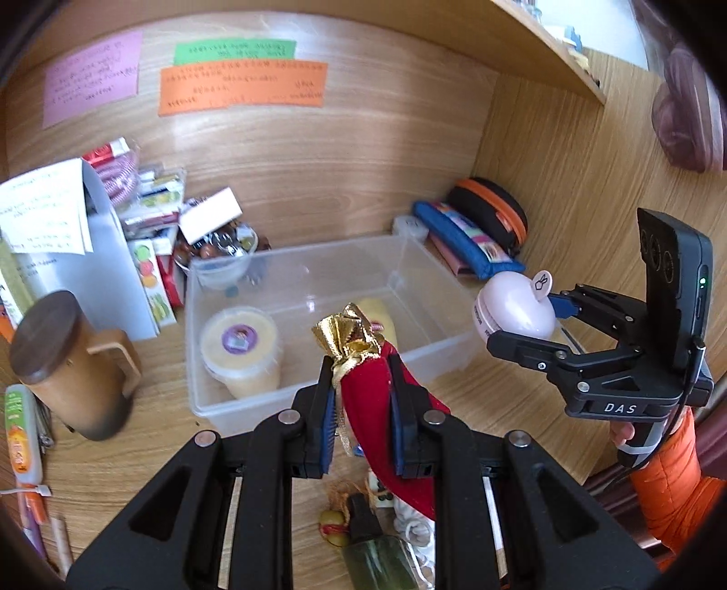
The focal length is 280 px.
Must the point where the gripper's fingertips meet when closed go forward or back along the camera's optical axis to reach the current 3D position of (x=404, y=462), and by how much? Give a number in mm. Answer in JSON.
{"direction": "back", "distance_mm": 64}

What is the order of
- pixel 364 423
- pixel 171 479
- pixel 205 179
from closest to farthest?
pixel 171 479 → pixel 364 423 → pixel 205 179

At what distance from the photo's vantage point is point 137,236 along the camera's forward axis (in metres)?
0.20

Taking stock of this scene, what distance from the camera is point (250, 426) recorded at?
18.7 cm

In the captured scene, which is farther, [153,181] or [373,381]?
[153,181]

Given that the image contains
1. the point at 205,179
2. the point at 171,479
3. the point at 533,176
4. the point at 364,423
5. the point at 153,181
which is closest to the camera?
the point at 171,479

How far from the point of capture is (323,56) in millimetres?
255

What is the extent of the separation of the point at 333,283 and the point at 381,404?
249mm

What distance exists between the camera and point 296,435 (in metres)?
0.07

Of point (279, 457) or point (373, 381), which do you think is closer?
point (279, 457)

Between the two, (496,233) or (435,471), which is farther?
(496,233)

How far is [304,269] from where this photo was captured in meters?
0.31

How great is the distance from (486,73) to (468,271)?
37.2 cm

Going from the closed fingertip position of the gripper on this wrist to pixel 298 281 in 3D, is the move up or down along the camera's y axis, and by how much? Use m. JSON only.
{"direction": "up", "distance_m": 0.049}

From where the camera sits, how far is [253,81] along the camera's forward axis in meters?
0.24

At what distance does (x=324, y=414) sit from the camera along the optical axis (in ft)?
0.28

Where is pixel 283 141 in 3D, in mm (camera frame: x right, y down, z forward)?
(-105, -200, 319)

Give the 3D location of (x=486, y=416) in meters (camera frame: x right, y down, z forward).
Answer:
(0.129, 0.129, 0.252)

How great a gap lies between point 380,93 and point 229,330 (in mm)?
364

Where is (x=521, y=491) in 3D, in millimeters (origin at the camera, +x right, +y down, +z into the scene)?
(38, 48, 46)

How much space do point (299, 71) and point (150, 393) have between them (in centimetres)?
40.0

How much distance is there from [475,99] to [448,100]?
0.07 metres

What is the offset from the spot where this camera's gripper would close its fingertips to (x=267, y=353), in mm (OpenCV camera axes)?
(-72, 11, 68)

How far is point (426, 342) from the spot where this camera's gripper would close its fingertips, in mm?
204

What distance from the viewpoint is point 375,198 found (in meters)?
0.45

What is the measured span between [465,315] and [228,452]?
0.26 m

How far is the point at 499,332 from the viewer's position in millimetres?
158
